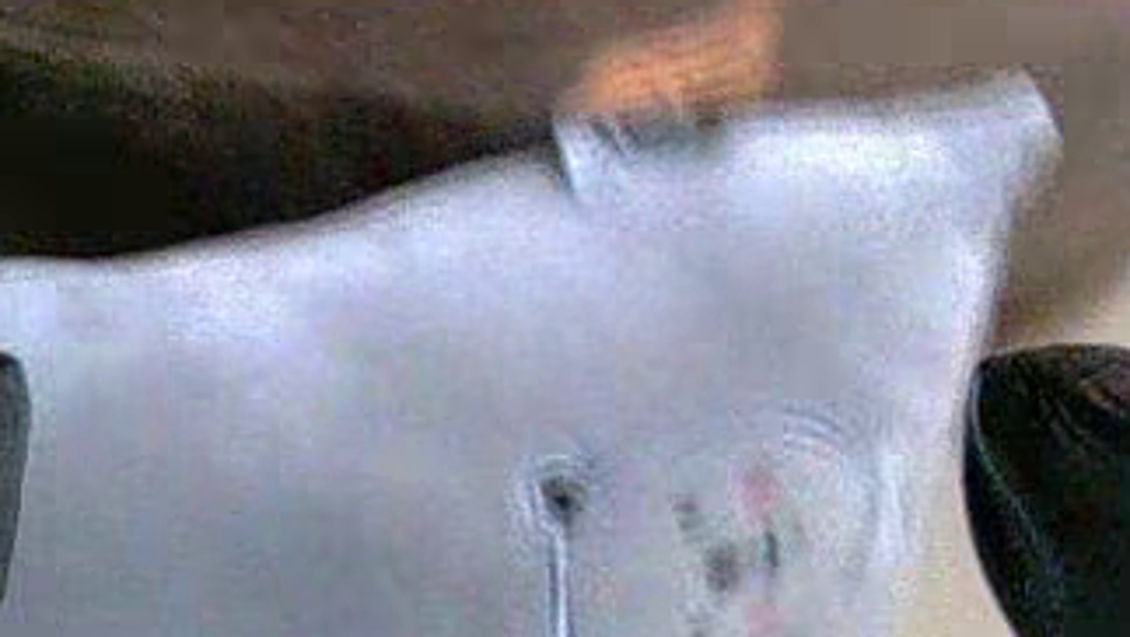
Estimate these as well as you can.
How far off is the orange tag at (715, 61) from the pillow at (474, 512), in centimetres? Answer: 13.0 cm
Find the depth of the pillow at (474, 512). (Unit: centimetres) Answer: 30.7 cm
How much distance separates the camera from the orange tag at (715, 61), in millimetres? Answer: 353 mm
